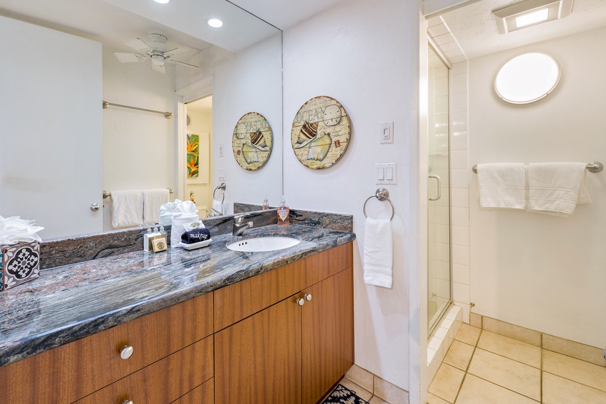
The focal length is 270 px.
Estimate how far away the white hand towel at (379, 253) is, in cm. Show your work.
Edges: (378, 219), (377, 286)
Real size ~ 36.1 cm
Size in pixels = sqrt((378 - 377)**2 + (286 - 219)**2) = 67 px
Depth = focal length * real size / size in pixels = 270 * 36.1 / 67 = 145.5 cm
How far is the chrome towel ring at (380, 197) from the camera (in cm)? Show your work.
Edges: (385, 188), (365, 218)
Real size ~ 19.2 cm
Size in pixels = sqrt((385 - 365)**2 + (218 - 188)**2) = 36 px
Depth = focal length * real size / size in pixels = 270 * 19.2 / 36 = 144.0 cm
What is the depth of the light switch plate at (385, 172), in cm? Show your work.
Edges: (386, 162), (386, 184)
Real size ~ 11.7 cm
Size in pixels = 184 - 162 = 22 px
Depth = focal length * real size / size in pixels = 270 * 11.7 / 22 = 143.6 cm
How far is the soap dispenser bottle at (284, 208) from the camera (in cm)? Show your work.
Edges: (282, 194), (283, 226)
Real size ~ 21.5 cm
Size in pixels = sqrt((283 - 282)**2 + (226 - 194)**2) = 32 px
Depth = focal length * real size / size in pixels = 270 * 21.5 / 32 = 181.4 cm
